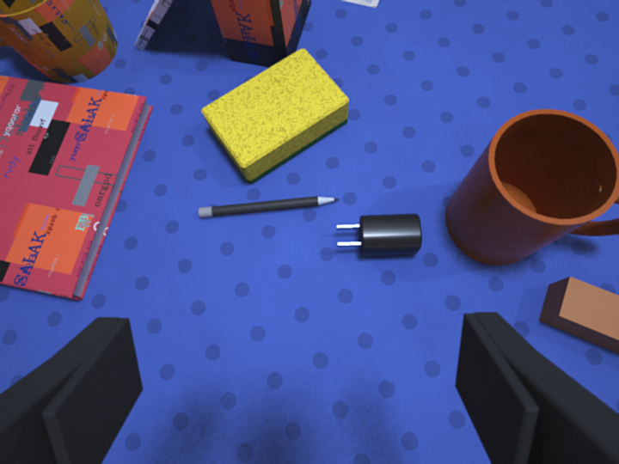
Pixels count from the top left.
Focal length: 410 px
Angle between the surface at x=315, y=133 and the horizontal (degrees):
89
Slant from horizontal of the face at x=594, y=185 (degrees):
90
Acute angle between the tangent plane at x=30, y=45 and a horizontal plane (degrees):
88
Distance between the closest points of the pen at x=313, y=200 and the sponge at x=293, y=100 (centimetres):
1.7
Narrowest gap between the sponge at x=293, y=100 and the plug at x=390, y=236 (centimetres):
7.0
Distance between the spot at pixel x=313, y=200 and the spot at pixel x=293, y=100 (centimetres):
7.6
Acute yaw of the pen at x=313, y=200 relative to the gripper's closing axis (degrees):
4
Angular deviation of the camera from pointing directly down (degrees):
18
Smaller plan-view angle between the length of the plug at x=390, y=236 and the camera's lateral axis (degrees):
1
